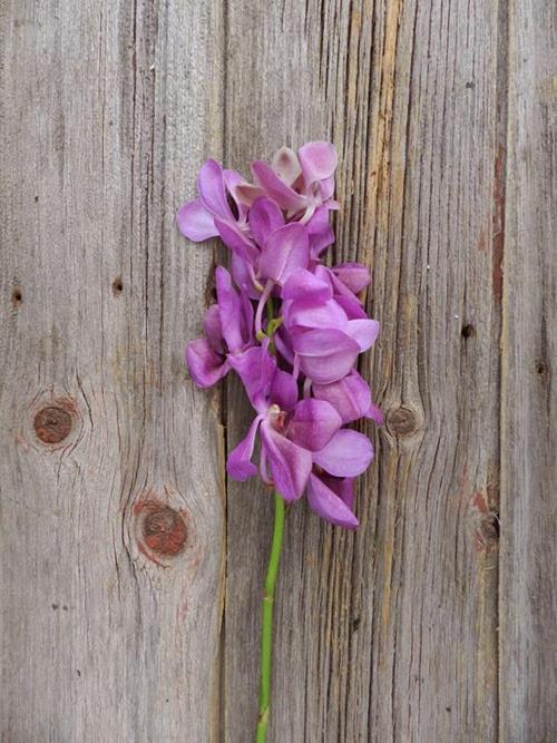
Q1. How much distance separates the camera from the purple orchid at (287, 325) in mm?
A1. 529

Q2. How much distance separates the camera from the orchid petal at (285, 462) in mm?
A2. 521

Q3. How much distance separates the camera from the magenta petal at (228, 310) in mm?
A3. 545

